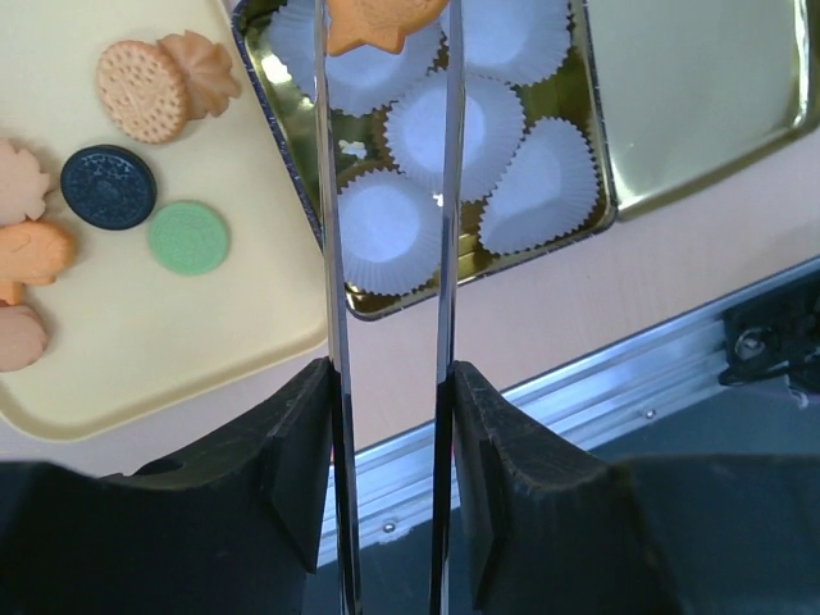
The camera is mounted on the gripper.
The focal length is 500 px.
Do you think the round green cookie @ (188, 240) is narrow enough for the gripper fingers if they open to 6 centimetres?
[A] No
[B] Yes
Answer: B
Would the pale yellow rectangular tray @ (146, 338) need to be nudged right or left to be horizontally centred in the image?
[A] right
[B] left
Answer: A
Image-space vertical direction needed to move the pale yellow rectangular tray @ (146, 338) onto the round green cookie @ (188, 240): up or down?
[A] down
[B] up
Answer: B
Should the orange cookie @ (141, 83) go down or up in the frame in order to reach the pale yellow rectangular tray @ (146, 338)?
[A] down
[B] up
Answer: A
